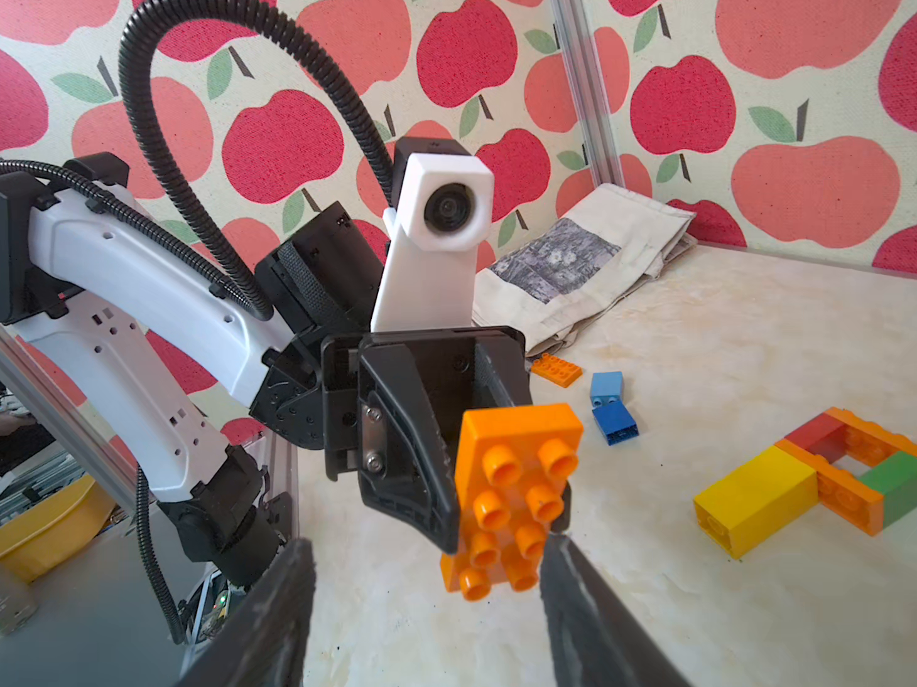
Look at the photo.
### Cropping steadily from the left border, which object starts losing pixels first: the green brick located at column 900, row 478 or the dark blue lego brick located at column 611, row 415?
Options: the dark blue lego brick | the green brick
the dark blue lego brick

### Is it wrong to say that the orange brick located at column 519, row 443 sits right of the green brick located at column 900, row 478 from the camera's point of view?
Options: no | yes
yes

### If the camera may only move in a straight line, which of the green brick located at column 900, row 478 or the orange brick located at column 519, row 443 is the shorter trip to bump?
Options: the orange brick | the green brick
the orange brick

### If grasping right here misses the dark blue lego brick located at column 611, row 415, was the gripper too far to the right or left in the camera view?
Options: right | left
left

